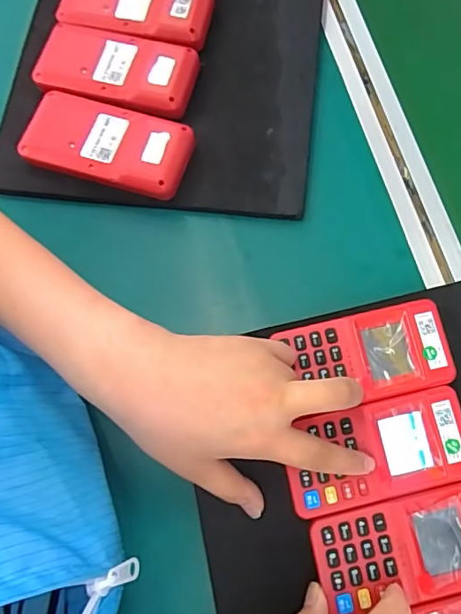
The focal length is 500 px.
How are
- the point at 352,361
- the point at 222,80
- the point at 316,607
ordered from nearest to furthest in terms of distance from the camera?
the point at 316,607 < the point at 352,361 < the point at 222,80

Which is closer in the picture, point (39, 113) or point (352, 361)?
point (352, 361)

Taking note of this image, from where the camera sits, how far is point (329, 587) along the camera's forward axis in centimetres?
30.1

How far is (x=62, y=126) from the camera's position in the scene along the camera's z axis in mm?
417

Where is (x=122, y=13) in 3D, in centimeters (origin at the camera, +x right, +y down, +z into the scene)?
(-8.5, -24.6, 44.4)

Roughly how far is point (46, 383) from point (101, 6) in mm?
317

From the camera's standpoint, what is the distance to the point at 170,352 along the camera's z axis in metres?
0.28

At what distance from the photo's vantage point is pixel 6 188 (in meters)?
0.43

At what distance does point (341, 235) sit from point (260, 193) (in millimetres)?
71

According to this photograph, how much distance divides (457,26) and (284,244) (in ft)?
0.87

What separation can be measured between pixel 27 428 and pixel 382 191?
11.79 inches

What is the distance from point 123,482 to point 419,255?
0.27 meters

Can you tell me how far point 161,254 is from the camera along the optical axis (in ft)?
1.38

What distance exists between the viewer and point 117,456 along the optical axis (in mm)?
353

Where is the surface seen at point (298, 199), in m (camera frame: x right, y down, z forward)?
(0.056, -0.087, 0.399)

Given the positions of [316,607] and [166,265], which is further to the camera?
[166,265]

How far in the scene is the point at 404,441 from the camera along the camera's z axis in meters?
0.32

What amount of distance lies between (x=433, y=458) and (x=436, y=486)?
1.7 cm

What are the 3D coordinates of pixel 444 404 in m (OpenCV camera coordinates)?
(0.143, 0.064, 0.316)

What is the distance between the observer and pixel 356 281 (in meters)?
0.38

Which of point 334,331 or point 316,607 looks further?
point 334,331

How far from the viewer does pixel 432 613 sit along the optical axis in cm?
28.6

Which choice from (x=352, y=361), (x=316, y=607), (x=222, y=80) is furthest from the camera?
(x=222, y=80)
